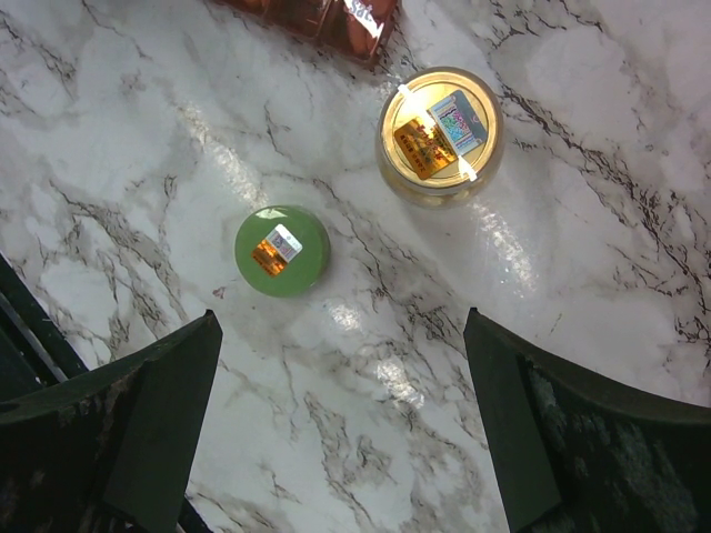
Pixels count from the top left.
What advance is still needed to bring the fingertips level with the gold lid at (430, 86)? Round it.
about 5 centimeters
What distance is the wide green screw lid at (282, 247) from the robot's fingertips? Round it.
about 9 centimeters
How should I move, left or right, to get my gripper in line with the gold lid at (430, 86)?
right
